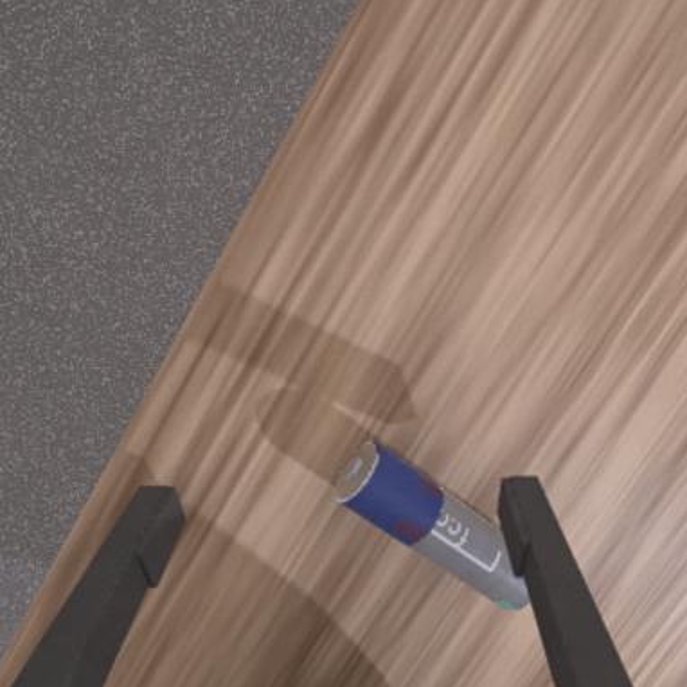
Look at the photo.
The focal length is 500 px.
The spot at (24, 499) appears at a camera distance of 34.3 inches.
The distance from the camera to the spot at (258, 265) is 3.8 inches.
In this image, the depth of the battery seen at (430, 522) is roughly 3.7 inches.
